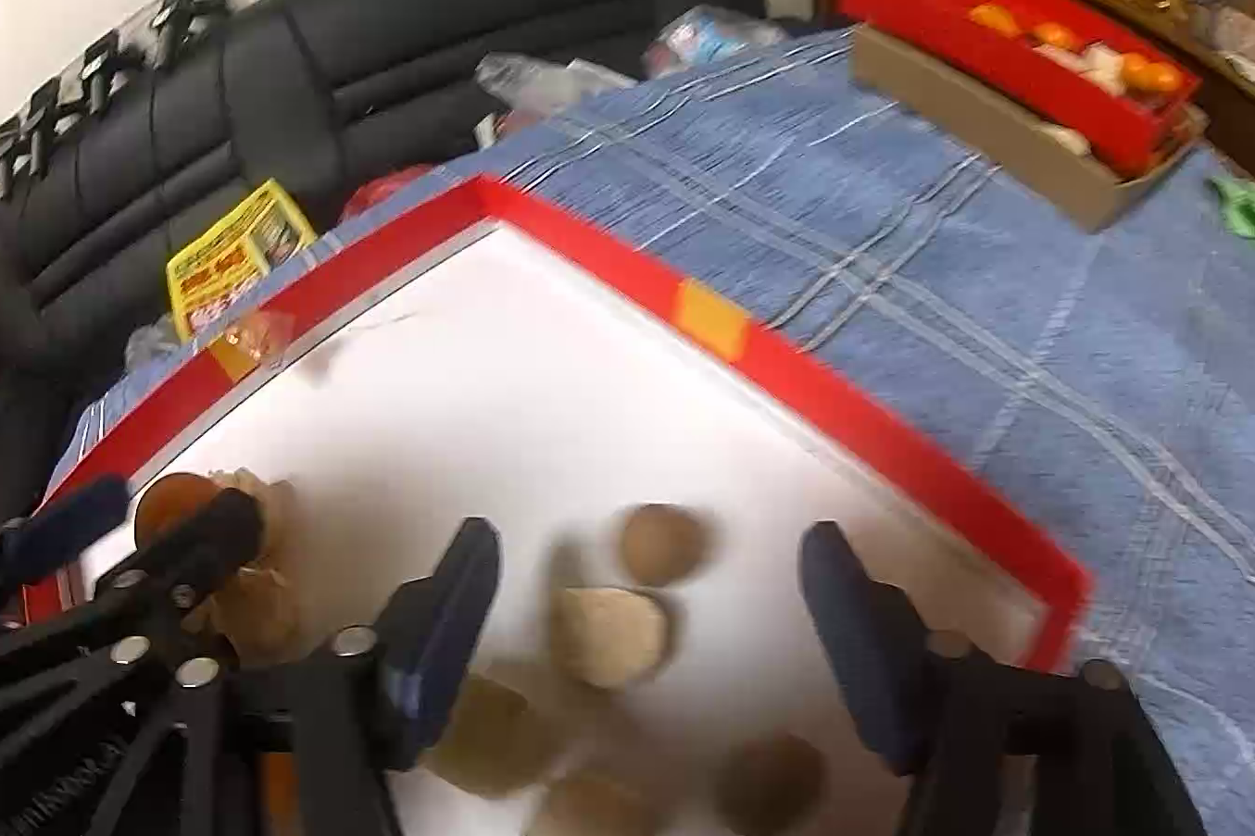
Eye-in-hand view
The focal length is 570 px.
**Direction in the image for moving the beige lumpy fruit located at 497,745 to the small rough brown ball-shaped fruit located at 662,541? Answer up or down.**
up

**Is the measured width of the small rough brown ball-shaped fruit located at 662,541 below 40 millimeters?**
yes

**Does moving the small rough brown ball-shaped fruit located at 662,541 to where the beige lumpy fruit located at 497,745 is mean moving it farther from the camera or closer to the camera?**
closer

